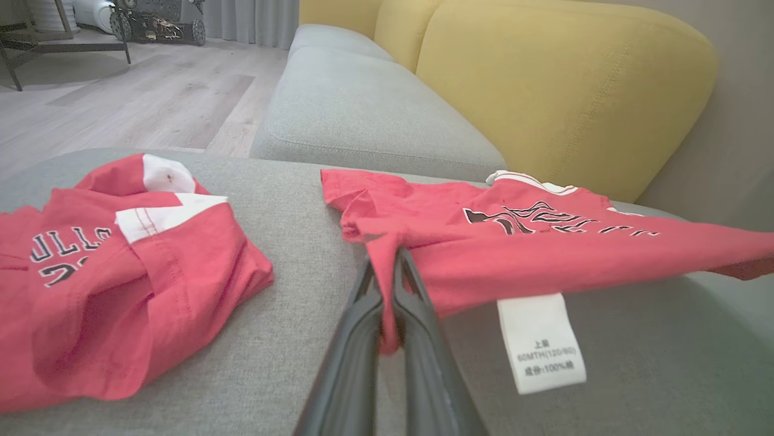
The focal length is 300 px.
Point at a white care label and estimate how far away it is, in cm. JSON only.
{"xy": [539, 336], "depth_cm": 10.6}
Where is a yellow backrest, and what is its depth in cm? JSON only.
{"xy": [578, 79], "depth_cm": 56.5}
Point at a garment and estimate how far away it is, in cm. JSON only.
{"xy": [133, 265], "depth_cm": 16.7}
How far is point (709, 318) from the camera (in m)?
0.287
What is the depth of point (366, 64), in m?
1.098
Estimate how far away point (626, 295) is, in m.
0.284
